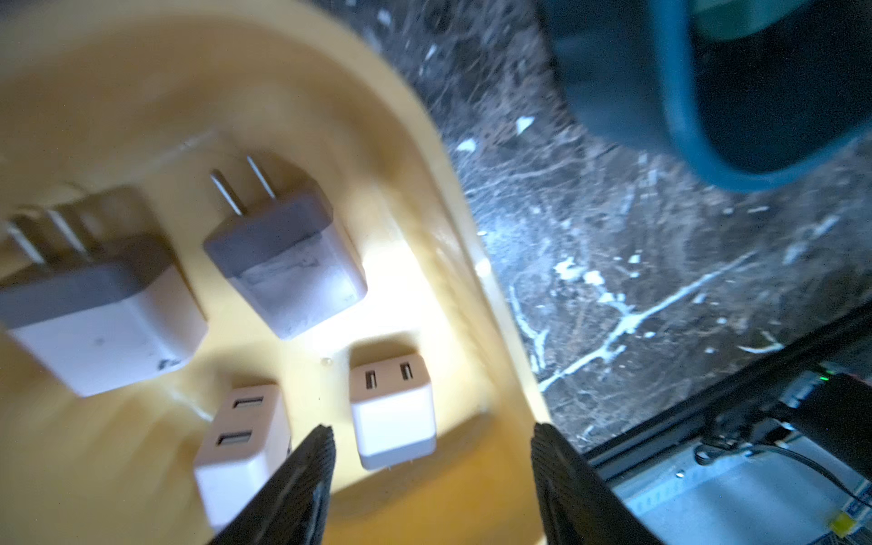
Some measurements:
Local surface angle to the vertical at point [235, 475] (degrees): 74
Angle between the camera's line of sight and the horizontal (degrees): 61
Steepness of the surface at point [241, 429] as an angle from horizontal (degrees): 86
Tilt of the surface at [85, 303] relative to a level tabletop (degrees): 8
